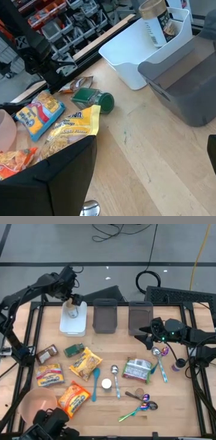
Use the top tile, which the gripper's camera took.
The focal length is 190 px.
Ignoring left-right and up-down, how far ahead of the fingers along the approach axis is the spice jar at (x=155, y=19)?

0.383 m along the approach axis.

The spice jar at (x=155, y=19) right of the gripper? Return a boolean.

True

